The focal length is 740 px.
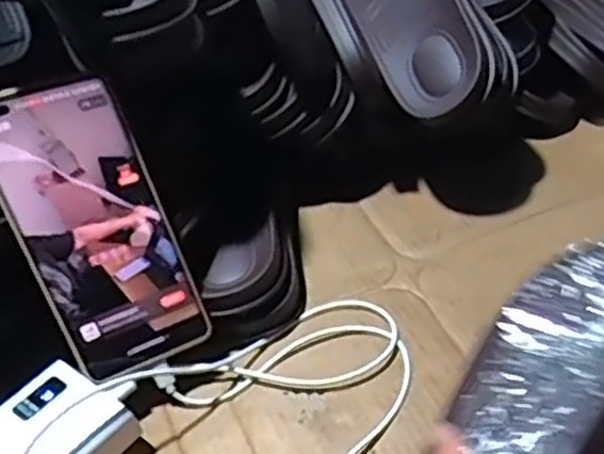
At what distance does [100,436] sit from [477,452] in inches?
8.17

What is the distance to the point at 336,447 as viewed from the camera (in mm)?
433

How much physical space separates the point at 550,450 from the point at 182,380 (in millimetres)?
234

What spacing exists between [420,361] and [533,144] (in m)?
0.250

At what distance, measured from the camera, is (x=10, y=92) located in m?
0.435

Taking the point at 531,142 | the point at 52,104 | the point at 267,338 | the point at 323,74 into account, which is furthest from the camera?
the point at 531,142

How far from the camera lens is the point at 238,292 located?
0.491 m

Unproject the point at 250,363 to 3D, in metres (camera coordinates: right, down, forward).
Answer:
(-0.032, 0.090, 0.490)

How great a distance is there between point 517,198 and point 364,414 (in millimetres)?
223

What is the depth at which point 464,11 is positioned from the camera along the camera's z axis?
0.532 m

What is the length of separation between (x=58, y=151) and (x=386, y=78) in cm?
23.4

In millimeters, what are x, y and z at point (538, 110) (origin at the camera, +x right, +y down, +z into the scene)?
(197, -97, 608)

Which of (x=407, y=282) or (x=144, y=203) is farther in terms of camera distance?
(x=407, y=282)

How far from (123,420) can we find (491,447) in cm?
20.7

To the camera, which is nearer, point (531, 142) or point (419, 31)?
point (419, 31)

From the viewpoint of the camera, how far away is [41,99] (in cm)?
44.2

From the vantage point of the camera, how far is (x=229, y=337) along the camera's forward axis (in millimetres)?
488

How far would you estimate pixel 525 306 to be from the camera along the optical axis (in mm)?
433

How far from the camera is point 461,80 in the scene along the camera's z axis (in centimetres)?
51.8

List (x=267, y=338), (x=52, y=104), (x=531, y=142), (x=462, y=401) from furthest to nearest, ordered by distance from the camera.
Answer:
(x=531, y=142) → (x=267, y=338) → (x=52, y=104) → (x=462, y=401)

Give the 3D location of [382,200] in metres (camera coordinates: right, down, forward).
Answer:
(0.065, -0.020, 0.592)

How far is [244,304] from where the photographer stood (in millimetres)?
488
